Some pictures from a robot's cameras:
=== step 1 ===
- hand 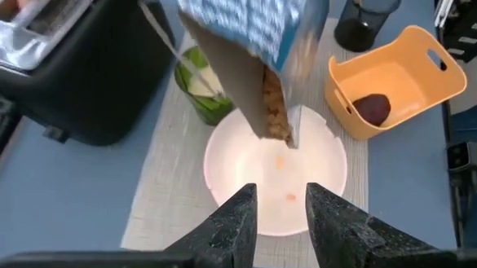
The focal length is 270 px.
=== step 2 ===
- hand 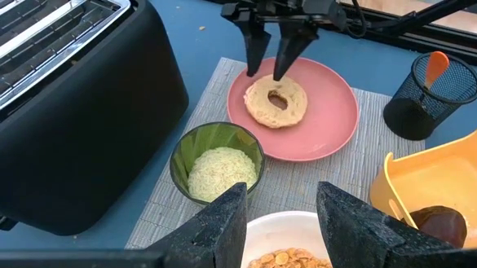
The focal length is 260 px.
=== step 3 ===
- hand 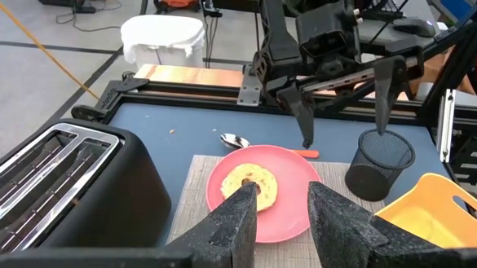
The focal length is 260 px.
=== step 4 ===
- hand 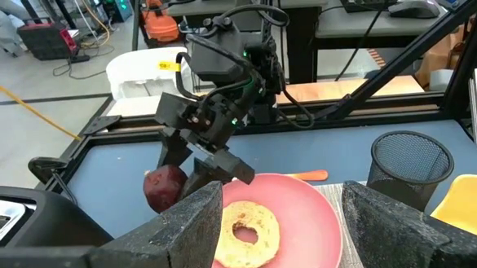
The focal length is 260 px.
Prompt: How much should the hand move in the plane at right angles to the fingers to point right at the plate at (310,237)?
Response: 5.2cm to the right, 17.5cm down

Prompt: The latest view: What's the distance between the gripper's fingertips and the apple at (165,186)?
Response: Roughly 26.1cm

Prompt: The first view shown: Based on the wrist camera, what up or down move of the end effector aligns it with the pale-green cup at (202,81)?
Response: 1.6cm up

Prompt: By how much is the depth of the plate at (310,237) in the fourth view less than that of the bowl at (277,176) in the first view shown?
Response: 6.9cm

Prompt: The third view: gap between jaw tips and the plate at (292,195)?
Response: Roughly 36.8cm

